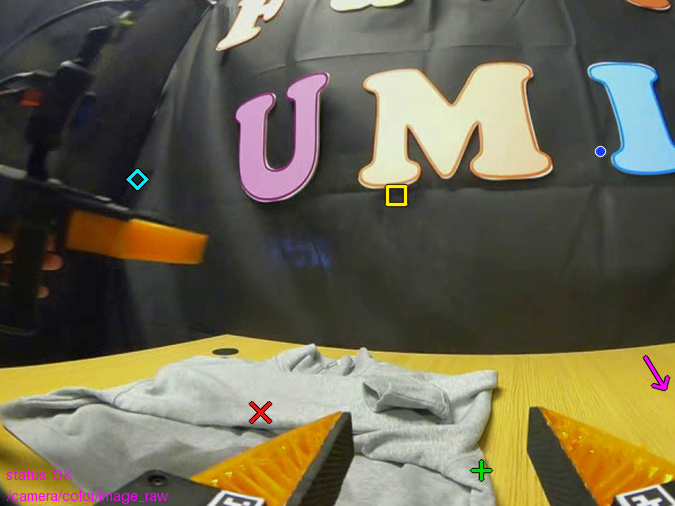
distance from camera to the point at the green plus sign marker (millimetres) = 208
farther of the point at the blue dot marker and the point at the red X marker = point at the blue dot marker
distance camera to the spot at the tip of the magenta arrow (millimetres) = 282
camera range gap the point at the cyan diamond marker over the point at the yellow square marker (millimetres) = 334
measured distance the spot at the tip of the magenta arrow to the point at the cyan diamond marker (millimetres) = 1336
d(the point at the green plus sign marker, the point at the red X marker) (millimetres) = 237
